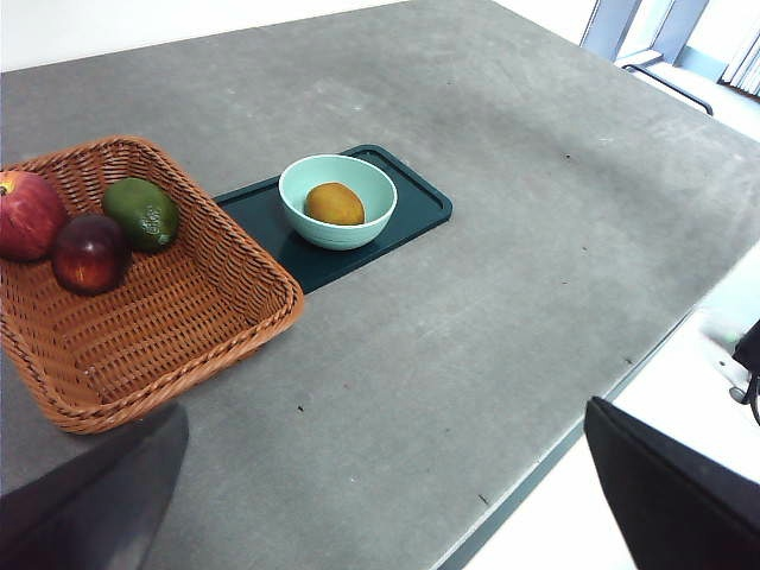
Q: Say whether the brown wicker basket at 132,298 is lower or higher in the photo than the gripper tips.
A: higher
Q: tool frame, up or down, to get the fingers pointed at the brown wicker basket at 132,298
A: down
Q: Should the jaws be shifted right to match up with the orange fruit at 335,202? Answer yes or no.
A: no
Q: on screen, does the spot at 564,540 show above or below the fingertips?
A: below
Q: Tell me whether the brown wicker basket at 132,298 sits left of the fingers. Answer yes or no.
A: yes
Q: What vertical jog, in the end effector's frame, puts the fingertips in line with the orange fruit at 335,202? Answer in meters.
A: 0.041 meters down
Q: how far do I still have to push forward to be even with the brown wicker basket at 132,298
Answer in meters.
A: 0.332 meters
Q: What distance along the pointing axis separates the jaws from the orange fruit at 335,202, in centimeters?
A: 43.5 centimeters
